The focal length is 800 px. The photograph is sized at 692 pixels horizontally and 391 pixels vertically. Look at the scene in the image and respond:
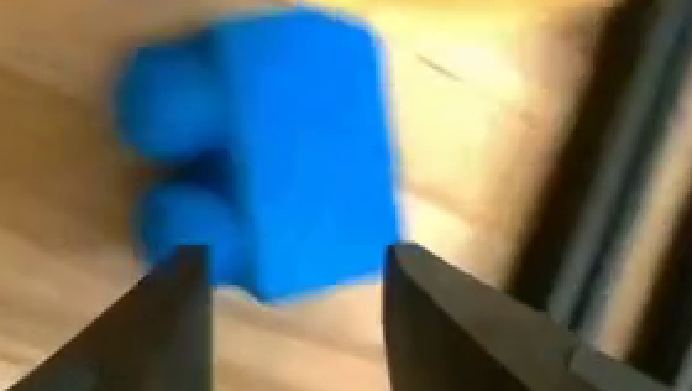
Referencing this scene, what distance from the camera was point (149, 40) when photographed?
192mm

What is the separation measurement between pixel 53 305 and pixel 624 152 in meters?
0.170

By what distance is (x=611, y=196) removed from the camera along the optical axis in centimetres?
25.3

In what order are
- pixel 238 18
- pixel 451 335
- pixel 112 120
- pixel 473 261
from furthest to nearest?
pixel 473 261 > pixel 112 120 > pixel 238 18 > pixel 451 335

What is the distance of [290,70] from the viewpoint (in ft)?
0.578

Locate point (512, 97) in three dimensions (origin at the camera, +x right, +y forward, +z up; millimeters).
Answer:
(48, 244, 29)

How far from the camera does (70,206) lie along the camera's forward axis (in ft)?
0.619

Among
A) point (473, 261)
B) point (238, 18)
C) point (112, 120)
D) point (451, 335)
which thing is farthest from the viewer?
point (473, 261)

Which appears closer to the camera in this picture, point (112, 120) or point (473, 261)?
point (112, 120)

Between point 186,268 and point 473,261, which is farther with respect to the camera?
point 473,261

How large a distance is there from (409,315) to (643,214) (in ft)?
0.594

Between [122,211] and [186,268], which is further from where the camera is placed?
[122,211]

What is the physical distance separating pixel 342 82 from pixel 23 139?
3.00 inches

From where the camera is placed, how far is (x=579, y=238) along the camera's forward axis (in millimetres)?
248

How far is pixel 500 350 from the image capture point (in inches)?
3.03

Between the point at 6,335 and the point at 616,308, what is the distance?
0.181 m

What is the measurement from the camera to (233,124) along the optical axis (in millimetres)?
173

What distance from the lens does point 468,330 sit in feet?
0.266

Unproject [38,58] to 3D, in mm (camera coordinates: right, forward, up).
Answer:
(-73, 180, 32)

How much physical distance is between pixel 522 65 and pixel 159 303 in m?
0.183

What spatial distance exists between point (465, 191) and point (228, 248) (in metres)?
0.088

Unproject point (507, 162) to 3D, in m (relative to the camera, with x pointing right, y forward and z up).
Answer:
(0.047, 0.247, 0.010)

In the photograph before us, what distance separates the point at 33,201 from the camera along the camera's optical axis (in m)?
0.184
